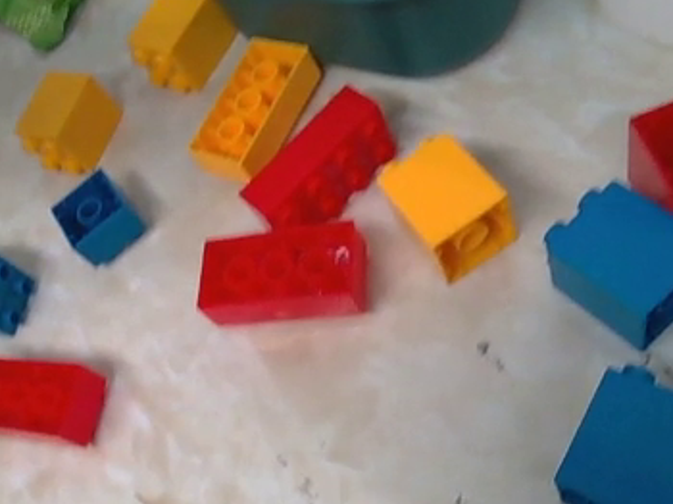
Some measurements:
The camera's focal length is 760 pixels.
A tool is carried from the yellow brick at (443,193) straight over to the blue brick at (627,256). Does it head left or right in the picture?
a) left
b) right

b)

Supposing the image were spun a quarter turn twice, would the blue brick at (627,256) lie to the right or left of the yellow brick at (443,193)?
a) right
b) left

b)

